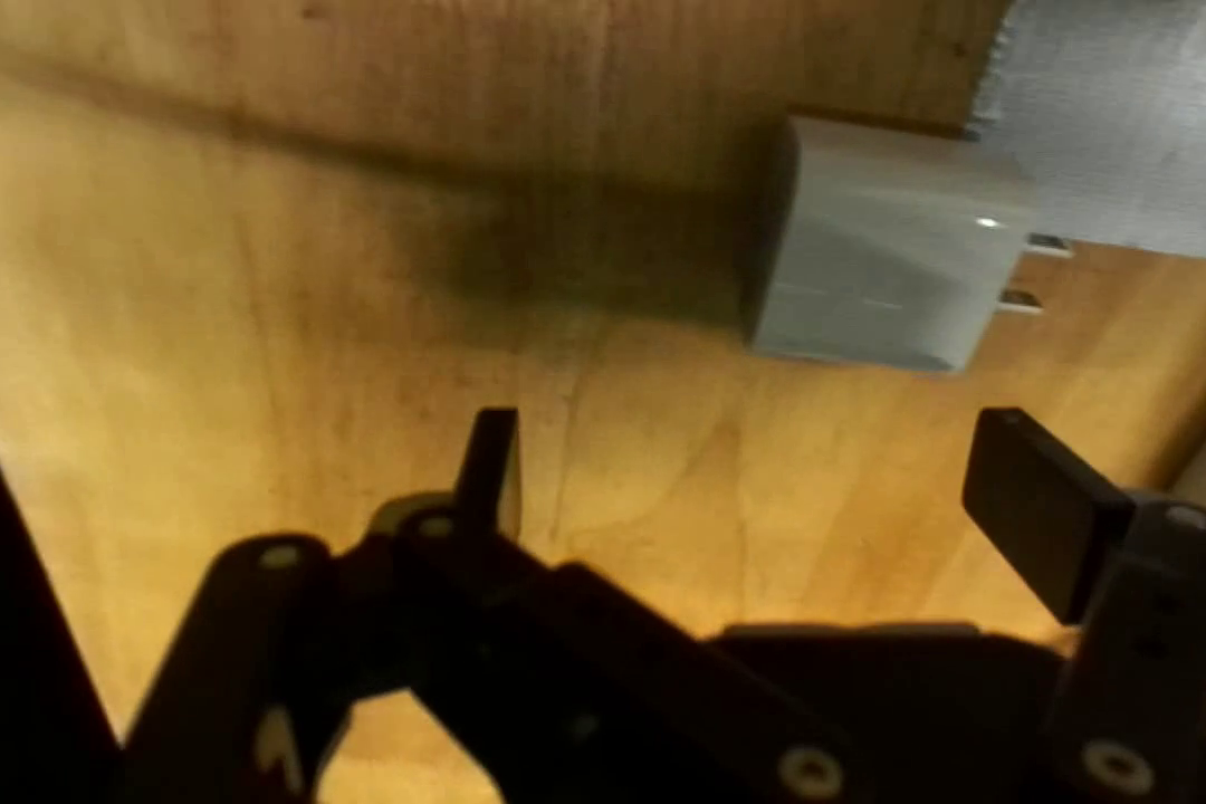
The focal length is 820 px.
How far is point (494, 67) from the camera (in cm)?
15.8
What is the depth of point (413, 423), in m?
0.21
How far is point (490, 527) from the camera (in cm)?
11.4
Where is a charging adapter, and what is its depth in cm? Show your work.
Pixel: (886, 252)
Edges: (771, 233), (1014, 269)
Size in the image = √((1014 - 771)² + (269 - 233)²) = 246 px
Physical size ≈ 4.5 cm
Depth = focal length · physical size / size in the image = 820 · 4.5 / 246 = 15.0 cm
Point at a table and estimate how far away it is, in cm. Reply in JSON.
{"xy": [171, 369], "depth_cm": 20.3}
